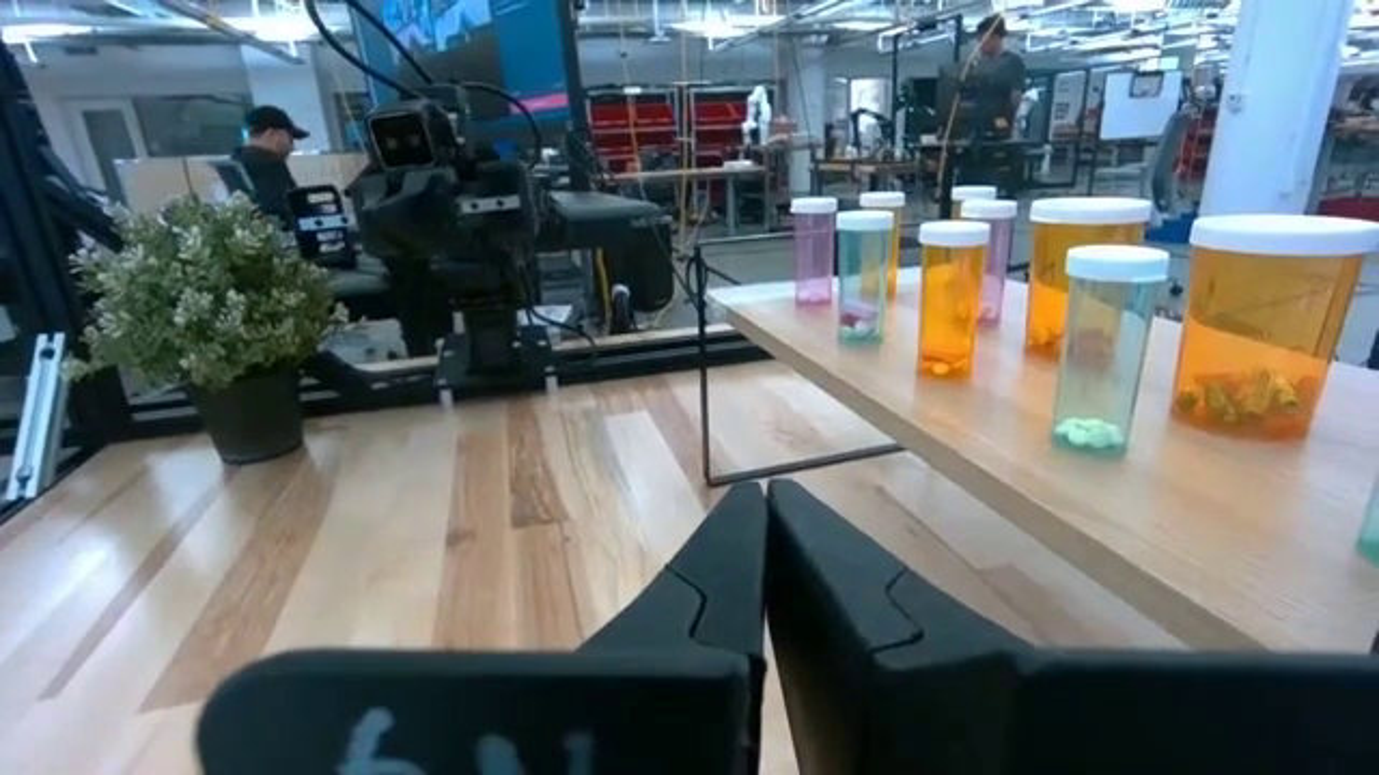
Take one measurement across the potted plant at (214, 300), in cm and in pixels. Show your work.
True size ≈ 14.7 cm
Edge pixels: (168, 384), (262, 215)
Size in pixels = √((262 − 168)² + (384 − 215)²) = 193 px
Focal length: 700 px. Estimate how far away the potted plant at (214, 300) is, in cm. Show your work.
Depth = focal length × true size / size in pixels = 700 × 14.7 / 193 = 53.3 cm
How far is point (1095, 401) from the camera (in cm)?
22.3
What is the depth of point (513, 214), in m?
0.555
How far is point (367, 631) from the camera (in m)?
0.381
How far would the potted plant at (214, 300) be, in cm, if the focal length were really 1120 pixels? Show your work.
Depth = focal length × true size / size in pixels = 1120 × 14.7 / 193 = 85.3 cm
